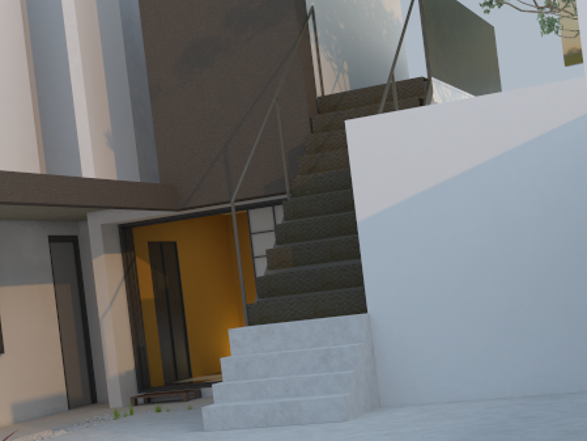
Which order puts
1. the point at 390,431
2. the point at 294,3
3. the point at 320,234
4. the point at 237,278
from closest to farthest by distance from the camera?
the point at 390,431, the point at 320,234, the point at 294,3, the point at 237,278

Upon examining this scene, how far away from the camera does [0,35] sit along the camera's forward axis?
12988 mm

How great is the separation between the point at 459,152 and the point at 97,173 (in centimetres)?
542

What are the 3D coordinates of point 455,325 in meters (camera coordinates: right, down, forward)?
(1.22, 0.79, 8.68)

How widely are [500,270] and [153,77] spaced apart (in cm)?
506

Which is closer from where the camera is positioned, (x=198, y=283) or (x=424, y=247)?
(x=424, y=247)

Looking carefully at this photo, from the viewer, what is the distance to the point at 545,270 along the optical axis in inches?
331

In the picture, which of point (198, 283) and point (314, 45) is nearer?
point (314, 45)

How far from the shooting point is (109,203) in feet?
35.7

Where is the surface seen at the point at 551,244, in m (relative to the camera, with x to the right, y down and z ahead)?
(1.87, 0.17, 8.41)

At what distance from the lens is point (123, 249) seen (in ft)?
42.9

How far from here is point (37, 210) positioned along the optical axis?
39.0ft

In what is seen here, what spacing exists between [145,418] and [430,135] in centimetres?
373

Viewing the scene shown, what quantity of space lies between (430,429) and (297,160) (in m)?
4.81

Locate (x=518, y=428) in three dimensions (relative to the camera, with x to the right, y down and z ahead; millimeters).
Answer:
(1332, 1231, 6778)

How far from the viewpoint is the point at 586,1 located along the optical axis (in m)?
4.37

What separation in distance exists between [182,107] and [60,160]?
2.58 m

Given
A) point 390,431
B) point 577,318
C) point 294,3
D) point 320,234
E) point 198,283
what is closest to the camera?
point 390,431

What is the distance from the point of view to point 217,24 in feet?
39.0

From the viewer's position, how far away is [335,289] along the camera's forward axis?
31.2 feet

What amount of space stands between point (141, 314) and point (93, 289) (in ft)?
2.87

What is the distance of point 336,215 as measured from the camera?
406 inches
